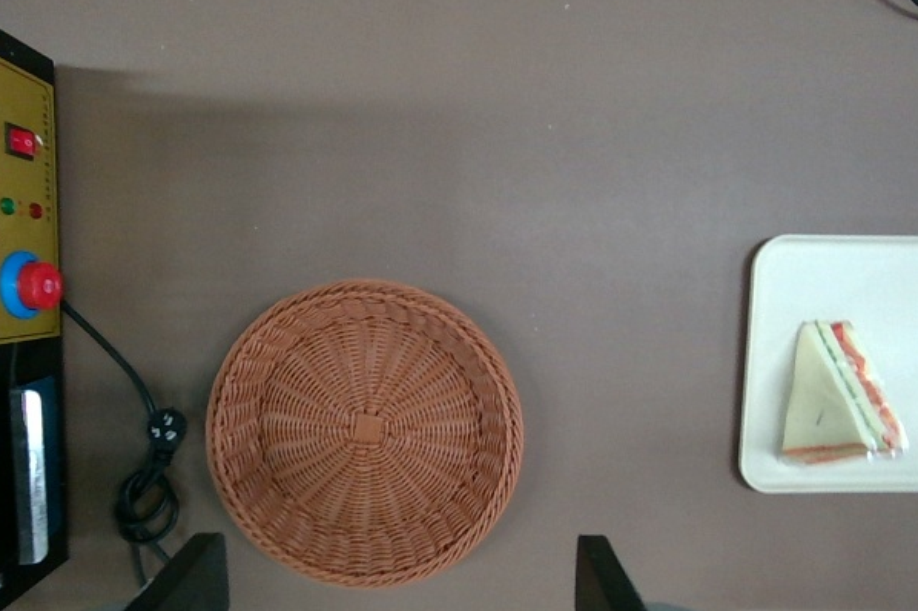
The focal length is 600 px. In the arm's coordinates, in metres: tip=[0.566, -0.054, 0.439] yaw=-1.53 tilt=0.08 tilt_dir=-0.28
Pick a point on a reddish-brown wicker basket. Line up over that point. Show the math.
Reddish-brown wicker basket: pixel (366, 412)
Going straight down, the gripper lands at: (425, 368)
Offset right in the picture ≈ -0.059 m
Offset up in the picture ≈ -0.042 m
Picture right, in the arm's axes = (cos(yaw), sin(yaw)) = (cos(-1.53), sin(-1.53)) = (0.041, -0.999)
Picture up, in the arm's axes = (-sin(yaw), cos(yaw)) = (0.999, 0.041)
Move = offset right × picture right + offset up × picture up = -0.059 × (0.041, -0.999) + (-0.042) × (0.999, 0.041) = (-0.044, 0.057) m
Goal = tip + move = (0.566, -0.054) + (-0.044, 0.057) = (0.522, 0.003) m
Distance to move = √((-0.044)² + 0.057²) = 0.072 m
Lined up already (within 0.02 m)? 0.072 ≥ 0.02, so no
